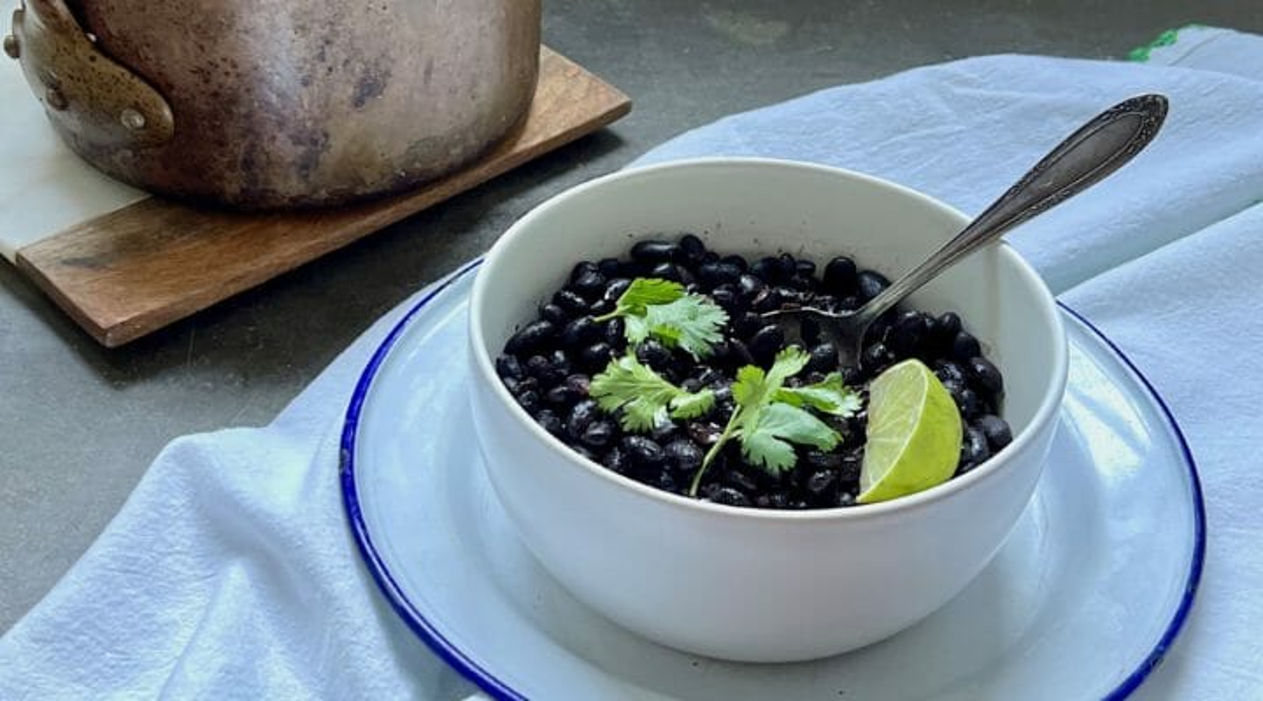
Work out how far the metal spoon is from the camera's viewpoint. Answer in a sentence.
The metal spoon has a depth from the camera of 24.7 inches.
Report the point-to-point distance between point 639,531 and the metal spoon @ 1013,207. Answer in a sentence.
The real-world distance between point 639,531 and the metal spoon @ 1013,207 is approximately 6.1 inches.
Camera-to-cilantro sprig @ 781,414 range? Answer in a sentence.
Along the camera's viewing axis, the cilantro sprig @ 781,414 is 22.7 inches out.
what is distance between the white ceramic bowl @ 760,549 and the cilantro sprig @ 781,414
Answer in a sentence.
From the white ceramic bowl @ 760,549 to the cilantro sprig @ 781,414 it is 2.0 inches.
